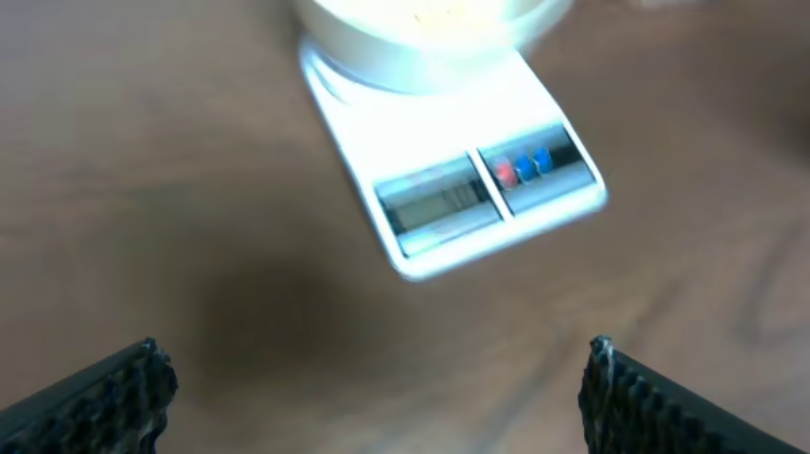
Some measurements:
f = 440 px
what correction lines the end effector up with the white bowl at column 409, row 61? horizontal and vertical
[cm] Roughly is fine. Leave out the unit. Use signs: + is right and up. 1, 5
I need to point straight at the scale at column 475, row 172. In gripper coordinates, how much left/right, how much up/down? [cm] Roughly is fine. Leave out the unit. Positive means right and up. 6, -2
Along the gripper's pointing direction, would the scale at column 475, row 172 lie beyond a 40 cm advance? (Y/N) N.
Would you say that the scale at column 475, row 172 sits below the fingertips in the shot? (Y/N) N.
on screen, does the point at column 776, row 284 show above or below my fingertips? Above.
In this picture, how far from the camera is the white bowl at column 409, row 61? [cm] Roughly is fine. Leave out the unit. 22
